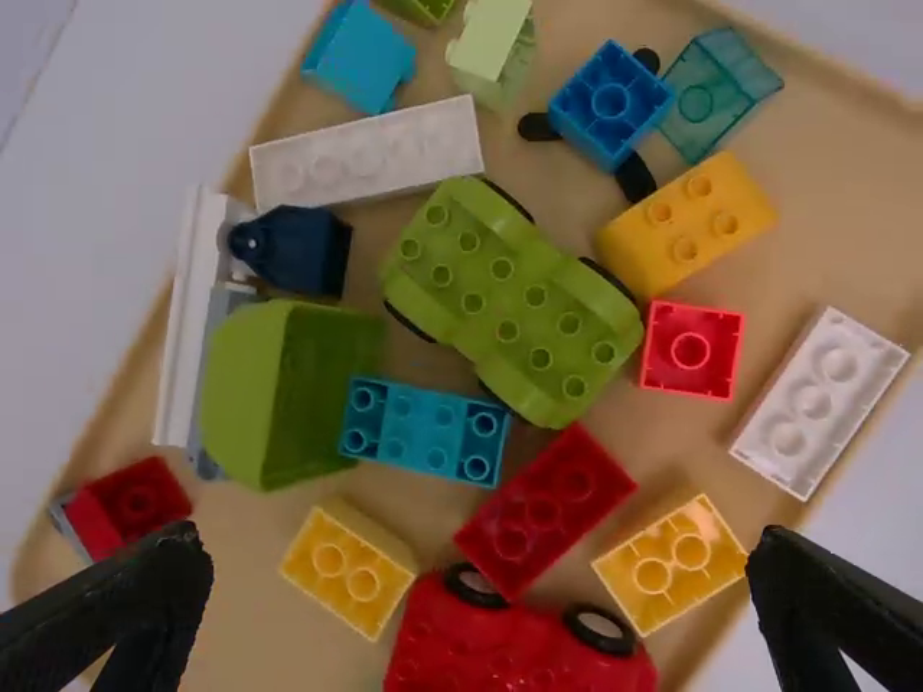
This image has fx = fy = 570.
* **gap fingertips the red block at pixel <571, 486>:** 0.117 meters.
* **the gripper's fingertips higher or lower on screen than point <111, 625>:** Higher.
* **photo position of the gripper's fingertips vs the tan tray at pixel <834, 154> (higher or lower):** Lower.
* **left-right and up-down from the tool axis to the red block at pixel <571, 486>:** 0.035 meters to the right, 0.062 meters down.
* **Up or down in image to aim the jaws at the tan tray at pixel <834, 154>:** Up.
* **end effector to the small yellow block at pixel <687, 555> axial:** 0.077 meters.
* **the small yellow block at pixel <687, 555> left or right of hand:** Right.
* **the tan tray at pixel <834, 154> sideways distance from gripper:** 0.136 meters to the right.
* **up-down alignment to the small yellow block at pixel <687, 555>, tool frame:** 0.080 meters down.
